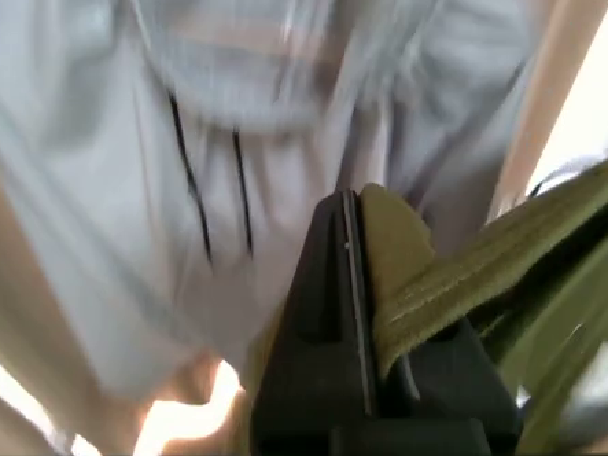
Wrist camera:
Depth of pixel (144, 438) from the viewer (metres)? I'd say 0.980m.
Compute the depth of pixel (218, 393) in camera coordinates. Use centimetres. The depth is 101.9cm.
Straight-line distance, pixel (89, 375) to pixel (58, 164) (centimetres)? Just about 48.3cm.
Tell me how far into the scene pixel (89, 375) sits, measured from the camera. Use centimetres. 76.1cm, roughly.
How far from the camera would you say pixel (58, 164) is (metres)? Depth: 0.410m.
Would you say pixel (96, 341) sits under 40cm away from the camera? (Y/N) N.
